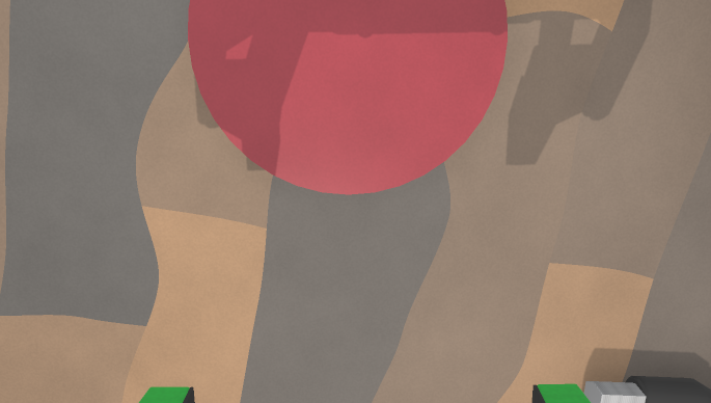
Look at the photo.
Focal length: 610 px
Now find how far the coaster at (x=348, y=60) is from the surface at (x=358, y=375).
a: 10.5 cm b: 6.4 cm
a
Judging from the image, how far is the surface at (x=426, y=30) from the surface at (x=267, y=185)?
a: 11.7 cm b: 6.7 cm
b
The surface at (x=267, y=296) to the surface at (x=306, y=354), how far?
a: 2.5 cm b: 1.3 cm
a
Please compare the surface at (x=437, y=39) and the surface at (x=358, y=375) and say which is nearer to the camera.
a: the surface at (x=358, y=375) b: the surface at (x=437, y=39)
b
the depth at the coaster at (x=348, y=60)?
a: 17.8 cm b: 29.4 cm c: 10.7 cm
a
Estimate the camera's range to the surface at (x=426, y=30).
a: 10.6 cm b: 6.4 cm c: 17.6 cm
c
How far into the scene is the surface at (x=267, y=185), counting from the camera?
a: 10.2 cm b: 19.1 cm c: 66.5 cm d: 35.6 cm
b
